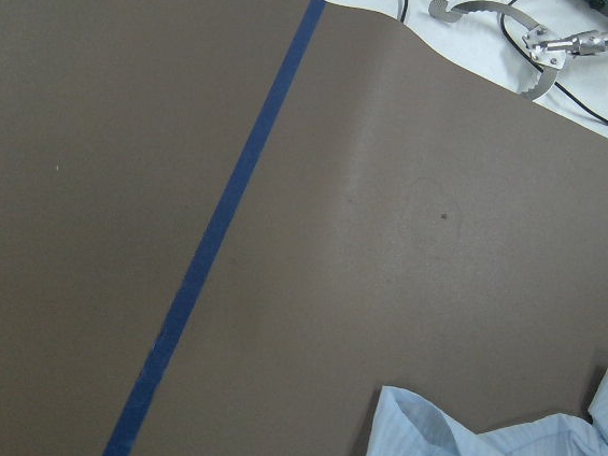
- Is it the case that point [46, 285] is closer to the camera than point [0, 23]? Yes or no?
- Yes.
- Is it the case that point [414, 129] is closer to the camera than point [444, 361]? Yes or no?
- No.
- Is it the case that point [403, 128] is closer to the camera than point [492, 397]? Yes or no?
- No.
